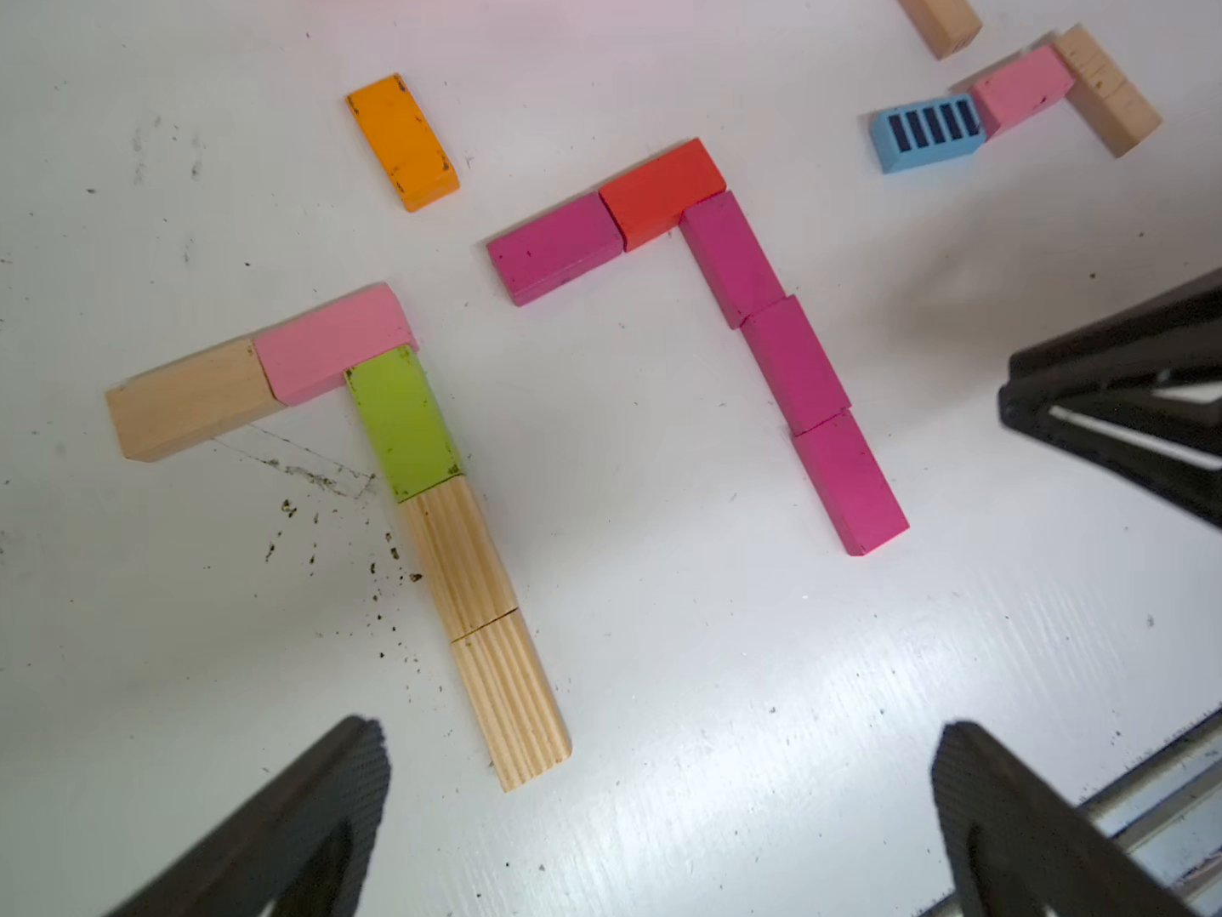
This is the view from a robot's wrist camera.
Q1. Looking at this picture, how long is the magenta block at (713, 224)? I need it in mm.
A1. 59

Q2. Grasp planning: width of the wooden block at (198, 397)? I need it in mm.
A2. 34

Q3. Quick check: how far is the pink block at (351, 330) from the magenta block at (713, 224)? I need it in mm.
A3. 174

